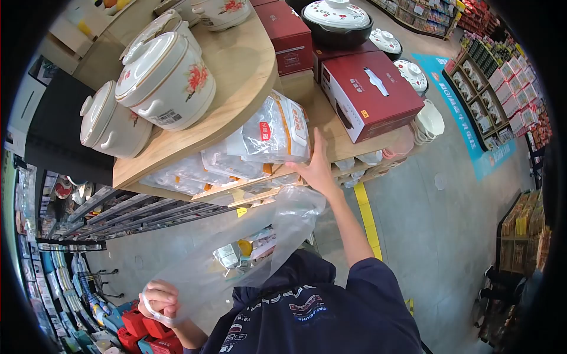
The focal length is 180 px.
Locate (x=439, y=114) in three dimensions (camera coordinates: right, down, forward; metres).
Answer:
(0.812, -0.355, 0.609)

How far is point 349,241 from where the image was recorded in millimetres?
407

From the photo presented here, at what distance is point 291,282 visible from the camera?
464mm

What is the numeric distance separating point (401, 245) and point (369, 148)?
1.50m

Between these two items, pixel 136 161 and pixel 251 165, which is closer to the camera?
pixel 136 161

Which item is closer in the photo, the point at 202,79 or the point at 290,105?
the point at 202,79

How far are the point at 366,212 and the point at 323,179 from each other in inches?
51.14

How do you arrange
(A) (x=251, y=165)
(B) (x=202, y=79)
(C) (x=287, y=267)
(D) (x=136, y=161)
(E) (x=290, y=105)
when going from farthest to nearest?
1. (C) (x=287, y=267)
2. (A) (x=251, y=165)
3. (E) (x=290, y=105)
4. (D) (x=136, y=161)
5. (B) (x=202, y=79)

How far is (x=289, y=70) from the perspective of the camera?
396 mm

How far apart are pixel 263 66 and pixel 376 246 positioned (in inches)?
66.65

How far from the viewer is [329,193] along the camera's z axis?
1.364ft

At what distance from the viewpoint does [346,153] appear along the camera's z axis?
510mm

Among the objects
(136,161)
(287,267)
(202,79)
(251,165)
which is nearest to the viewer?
(202,79)

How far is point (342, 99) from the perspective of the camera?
1.413 ft

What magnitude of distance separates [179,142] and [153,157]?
0.198 ft

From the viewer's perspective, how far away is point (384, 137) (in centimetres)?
48.8

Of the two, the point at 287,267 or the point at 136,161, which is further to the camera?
the point at 287,267

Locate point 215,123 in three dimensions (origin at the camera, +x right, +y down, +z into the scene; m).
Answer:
(-0.090, -0.084, 0.230)

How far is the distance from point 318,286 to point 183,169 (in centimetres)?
42.7

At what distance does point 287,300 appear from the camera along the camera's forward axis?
1.213ft

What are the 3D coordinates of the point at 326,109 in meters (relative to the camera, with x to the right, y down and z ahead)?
(0.149, -0.245, 0.551)

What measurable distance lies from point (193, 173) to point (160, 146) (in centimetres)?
13.9

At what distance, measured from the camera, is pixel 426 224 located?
1.41 m
